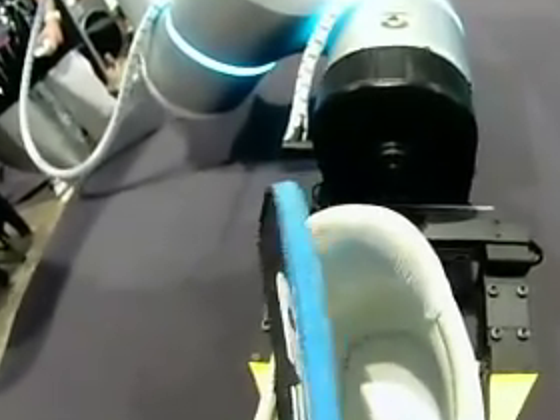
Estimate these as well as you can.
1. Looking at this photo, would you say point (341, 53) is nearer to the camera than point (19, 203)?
yes
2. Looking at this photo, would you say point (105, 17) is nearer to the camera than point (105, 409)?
no
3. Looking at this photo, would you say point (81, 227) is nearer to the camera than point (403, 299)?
no
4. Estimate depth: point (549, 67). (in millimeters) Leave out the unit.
351
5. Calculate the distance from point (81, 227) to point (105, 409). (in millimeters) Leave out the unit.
217
